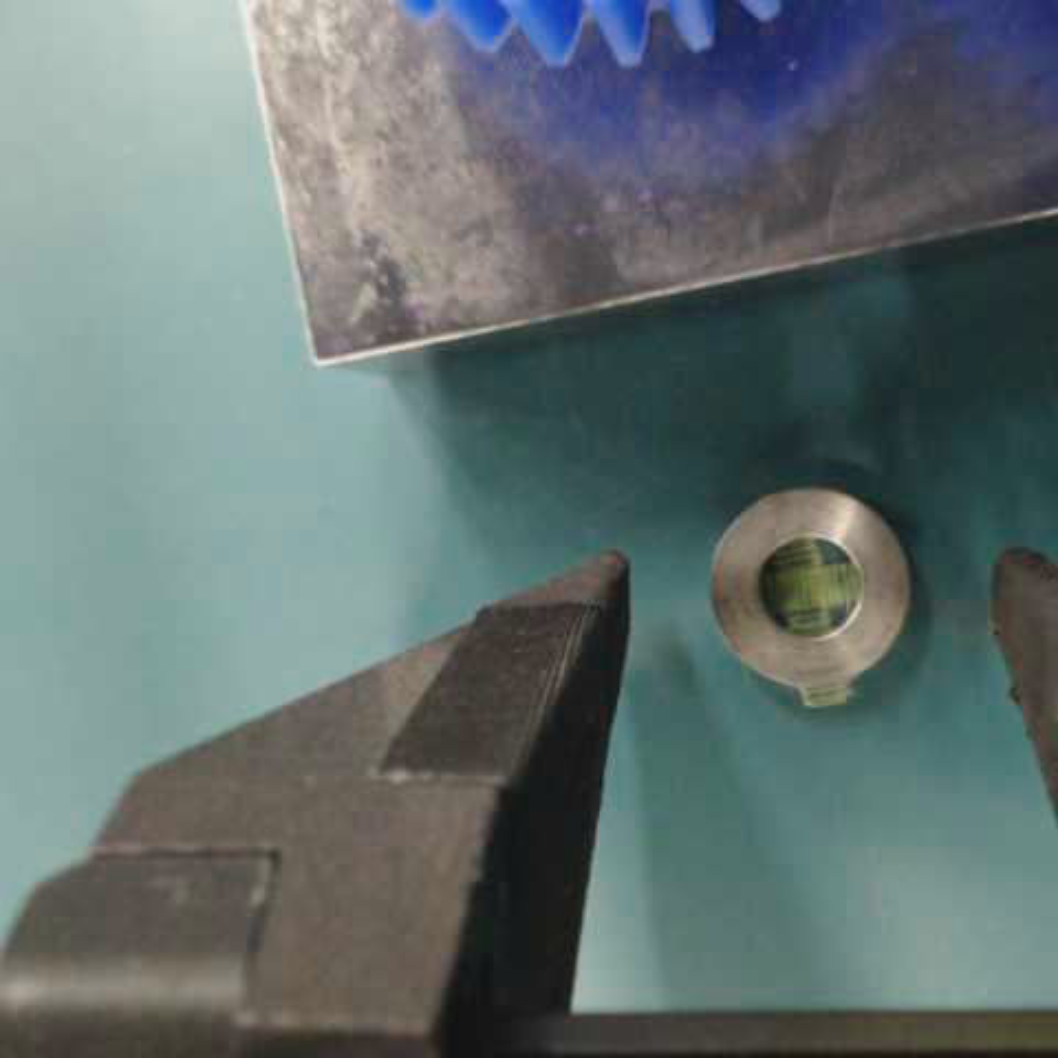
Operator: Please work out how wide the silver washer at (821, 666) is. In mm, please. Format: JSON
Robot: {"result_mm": 24}
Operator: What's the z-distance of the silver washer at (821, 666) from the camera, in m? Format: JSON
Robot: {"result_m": 0.176}
